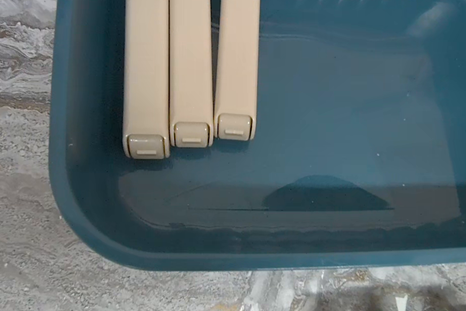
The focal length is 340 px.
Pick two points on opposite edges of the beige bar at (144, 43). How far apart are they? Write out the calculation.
Physical span ≈ 2.5 cm
Endpoints: (125, 43), (168, 43)
Apparent span = 168 − 125 = 43 px
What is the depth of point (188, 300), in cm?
22.2
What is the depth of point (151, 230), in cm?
21.7
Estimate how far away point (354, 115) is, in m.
0.265
